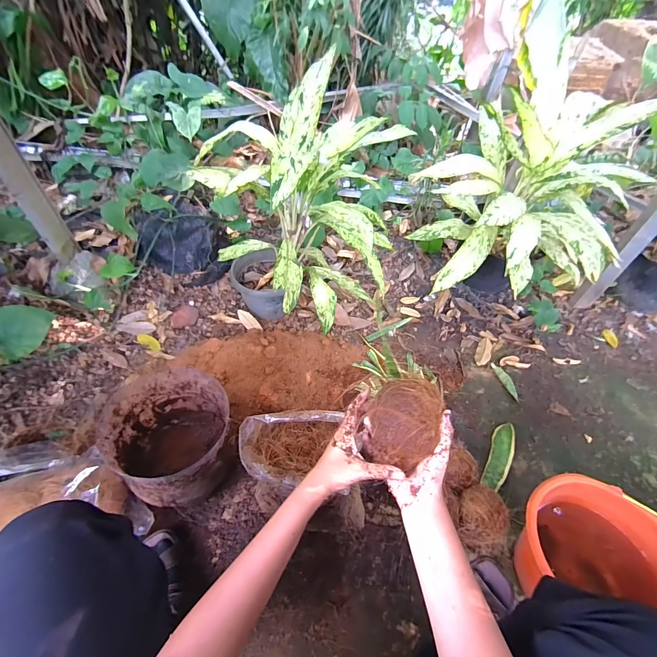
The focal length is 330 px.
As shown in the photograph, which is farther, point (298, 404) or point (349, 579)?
point (298, 404)

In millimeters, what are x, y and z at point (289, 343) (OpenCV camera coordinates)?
(-127, 49, 1073)

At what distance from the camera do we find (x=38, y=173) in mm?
1521

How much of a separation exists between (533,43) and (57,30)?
230.3cm

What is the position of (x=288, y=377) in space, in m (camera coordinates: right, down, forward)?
(-0.120, 0.147, 0.984)

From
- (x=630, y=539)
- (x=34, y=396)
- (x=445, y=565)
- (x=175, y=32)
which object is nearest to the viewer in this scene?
(x=445, y=565)

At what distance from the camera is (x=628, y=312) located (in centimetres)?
124.4

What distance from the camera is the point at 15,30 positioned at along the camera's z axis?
139.1 centimetres

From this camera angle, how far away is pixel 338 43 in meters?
1.300

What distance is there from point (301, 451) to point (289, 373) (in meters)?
0.317

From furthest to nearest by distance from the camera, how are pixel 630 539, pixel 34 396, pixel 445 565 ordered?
pixel 34 396, pixel 630 539, pixel 445 565

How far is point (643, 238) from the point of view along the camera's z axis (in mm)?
1003

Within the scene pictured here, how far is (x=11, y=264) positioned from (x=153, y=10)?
6.248 ft

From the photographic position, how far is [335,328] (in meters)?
1.191

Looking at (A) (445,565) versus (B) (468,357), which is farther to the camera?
(B) (468,357)

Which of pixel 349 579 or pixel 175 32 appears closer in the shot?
pixel 349 579

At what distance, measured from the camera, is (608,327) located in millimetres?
1206

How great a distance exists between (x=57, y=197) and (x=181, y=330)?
104.9 cm

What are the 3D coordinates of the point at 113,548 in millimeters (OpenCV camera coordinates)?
(-232, 237, 356)

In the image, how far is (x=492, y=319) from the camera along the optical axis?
122.1cm

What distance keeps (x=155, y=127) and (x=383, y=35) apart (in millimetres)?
1084

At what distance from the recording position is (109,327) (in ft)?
3.530

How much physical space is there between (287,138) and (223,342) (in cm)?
61.2
